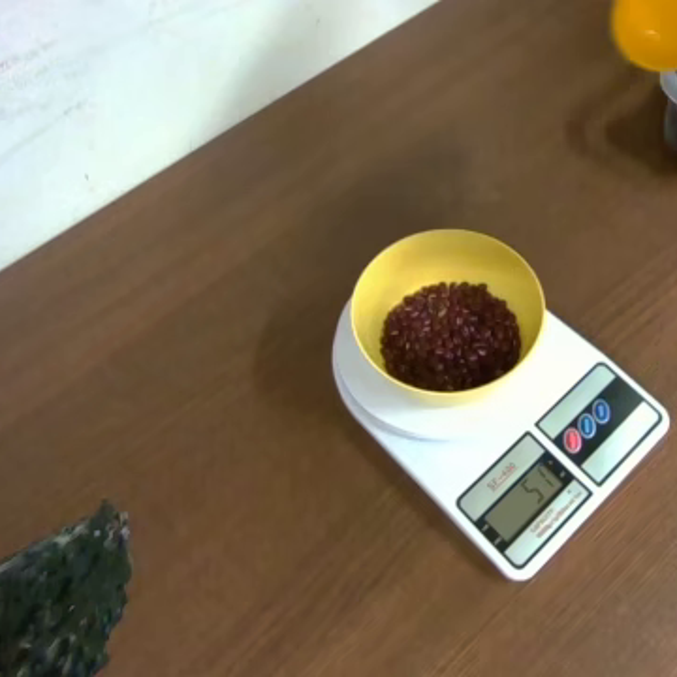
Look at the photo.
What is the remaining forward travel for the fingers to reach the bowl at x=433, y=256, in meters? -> Around 0.329 meters forward.
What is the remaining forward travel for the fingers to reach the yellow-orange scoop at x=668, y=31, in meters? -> Around 0.337 meters forward.
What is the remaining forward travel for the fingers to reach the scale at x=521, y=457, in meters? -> Around 0.247 meters forward.
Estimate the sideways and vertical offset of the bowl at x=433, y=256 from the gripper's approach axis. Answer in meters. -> In the end effector's frame, pointing the fingers straight at the bowl at x=433, y=256 calls for a shift of 0.008 meters right and 0.061 meters down.
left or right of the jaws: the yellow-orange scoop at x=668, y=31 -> From what I can see, right.
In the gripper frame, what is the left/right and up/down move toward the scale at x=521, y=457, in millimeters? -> Move the gripper 64 millimeters right and 167 millimeters down.
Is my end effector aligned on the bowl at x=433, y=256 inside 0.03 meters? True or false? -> False
